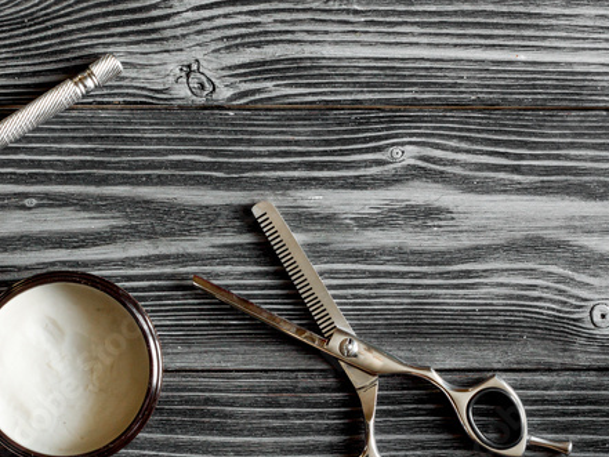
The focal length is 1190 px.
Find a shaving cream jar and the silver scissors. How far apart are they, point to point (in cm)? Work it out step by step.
Shaving cream jar: pixel (65, 369), depth ≈ 48.7 cm
Silver scissors: pixel (363, 373), depth ≈ 50.0 cm
Offset in the image plane ≈ 12.4 cm
Depth offset = 50.0 - 48.7 = 1.3 cm
Straight-line distance = sqrt(offset in the image plane^2 + depth offset^2) = sqrt(12.4^2 + 1.3^2) = 12.5 cm
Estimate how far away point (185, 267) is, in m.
0.507
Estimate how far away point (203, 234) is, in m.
0.507
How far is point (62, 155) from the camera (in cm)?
50.4
